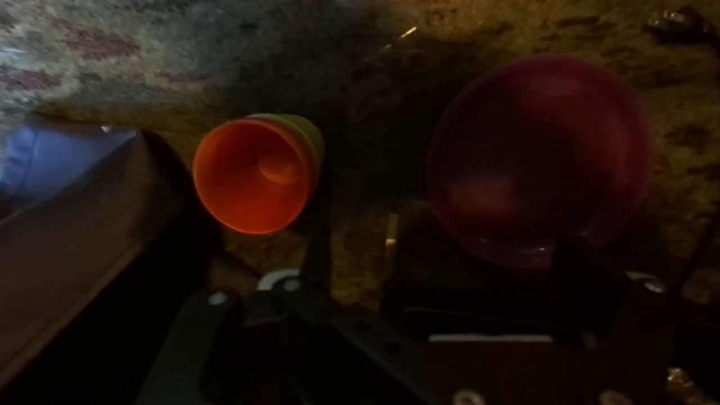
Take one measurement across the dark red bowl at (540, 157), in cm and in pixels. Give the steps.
Real size ≈ 18.9 cm
Edge pixels: (433, 206), (642, 114)
Size in the image = √((642 - 433)² + (206 - 114)²) = 228 px
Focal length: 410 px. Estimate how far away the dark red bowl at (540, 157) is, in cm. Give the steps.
Depth = focal length × real size / size in the image = 410 × 18.9 / 228 = 34.0 cm
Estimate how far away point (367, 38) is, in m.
0.35
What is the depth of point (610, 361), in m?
0.08
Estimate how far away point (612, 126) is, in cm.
35.4
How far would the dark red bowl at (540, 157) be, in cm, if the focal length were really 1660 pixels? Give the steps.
Depth = focal length × real size / size in the image = 1660 × 18.9 / 228 = 137.6 cm
